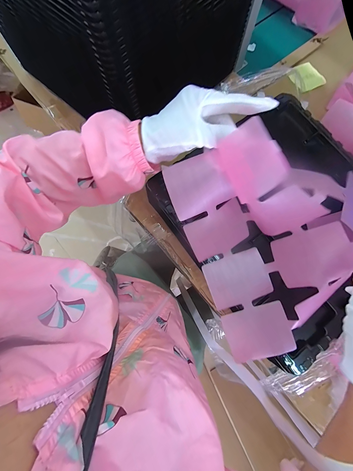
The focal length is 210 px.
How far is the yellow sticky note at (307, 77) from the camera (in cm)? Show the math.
Opposite edges: (298, 65), (314, 89)
True span ≈ 7.1 cm
Apparent span = √((314 - 298)² + (89 - 65)²) = 29 px
Distance = focal length · true span / apparent span = 210 · 7.1 / 29 = 51.4 cm
